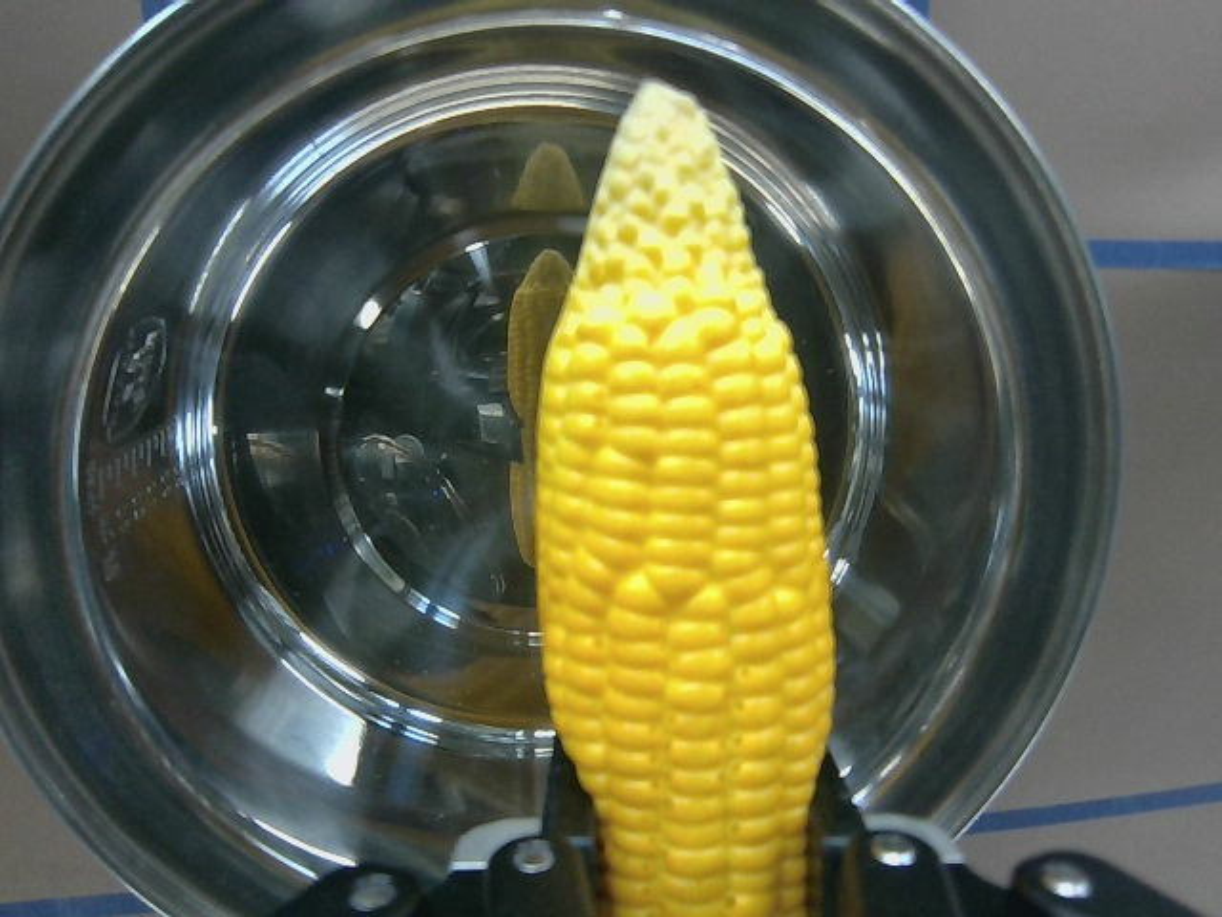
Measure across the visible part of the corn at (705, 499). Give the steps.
True size ≈ 3.9 cm
Edge pixels: (537, 509), (817, 493)
Size in pixels = √((817 − 537)² + (509 − 493)²) = 280 px
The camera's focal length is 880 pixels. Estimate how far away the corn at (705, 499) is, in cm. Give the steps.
Distance from the camera = focal length × true size / size in pixels = 880 × 3.9 / 280 = 12.3 cm
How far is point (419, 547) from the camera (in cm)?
28.9
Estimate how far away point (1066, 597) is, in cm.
20.3
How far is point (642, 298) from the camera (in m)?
0.11
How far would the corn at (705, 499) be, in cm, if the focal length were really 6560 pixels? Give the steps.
Distance from the camera = focal length × true size / size in pixels = 6560 × 3.9 / 280 = 91.4 cm
